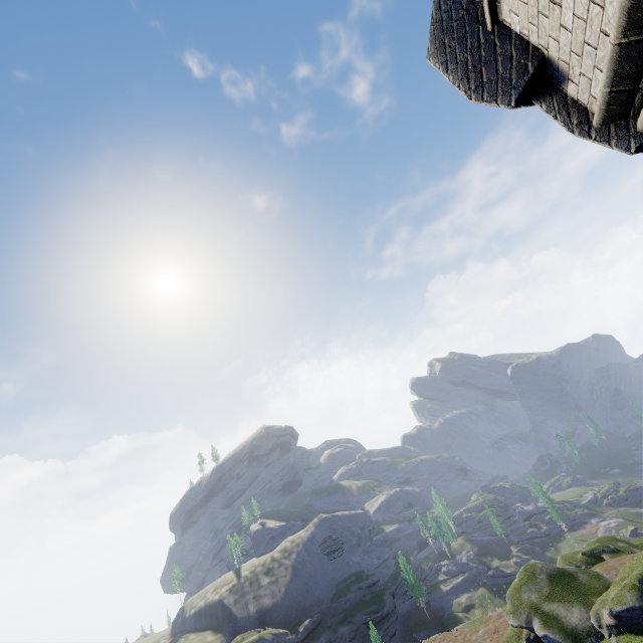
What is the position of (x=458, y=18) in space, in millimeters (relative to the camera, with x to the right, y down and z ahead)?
(1753, -3872, 4109)

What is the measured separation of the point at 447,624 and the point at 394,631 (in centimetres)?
1301

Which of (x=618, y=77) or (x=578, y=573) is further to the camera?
(x=578, y=573)

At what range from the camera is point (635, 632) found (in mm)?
23234

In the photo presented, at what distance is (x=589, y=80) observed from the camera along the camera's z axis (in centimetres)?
309

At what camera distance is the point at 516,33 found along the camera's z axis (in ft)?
11.7

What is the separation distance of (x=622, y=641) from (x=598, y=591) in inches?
197

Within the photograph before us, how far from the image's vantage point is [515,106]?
12.6ft

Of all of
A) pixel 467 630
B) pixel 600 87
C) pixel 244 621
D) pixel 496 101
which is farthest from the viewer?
pixel 244 621

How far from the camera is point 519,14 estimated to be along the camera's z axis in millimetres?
3316

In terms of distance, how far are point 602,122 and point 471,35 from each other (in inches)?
78.2

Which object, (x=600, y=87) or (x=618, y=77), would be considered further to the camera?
(x=600, y=87)

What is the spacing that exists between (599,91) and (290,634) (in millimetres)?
103309

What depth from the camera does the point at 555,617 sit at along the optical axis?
2717 cm

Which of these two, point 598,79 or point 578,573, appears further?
point 578,573

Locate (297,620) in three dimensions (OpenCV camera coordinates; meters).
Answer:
(-5.84, 73.91, 79.50)

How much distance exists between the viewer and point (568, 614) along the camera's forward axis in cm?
2695

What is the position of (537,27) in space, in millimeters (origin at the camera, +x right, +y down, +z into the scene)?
(2161, -2947, 3225)

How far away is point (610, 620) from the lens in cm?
2448

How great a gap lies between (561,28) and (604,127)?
1046 mm

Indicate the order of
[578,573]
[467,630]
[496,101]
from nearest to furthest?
[496,101] → [578,573] → [467,630]

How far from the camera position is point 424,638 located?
77750 millimetres

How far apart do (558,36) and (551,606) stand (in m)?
41.2
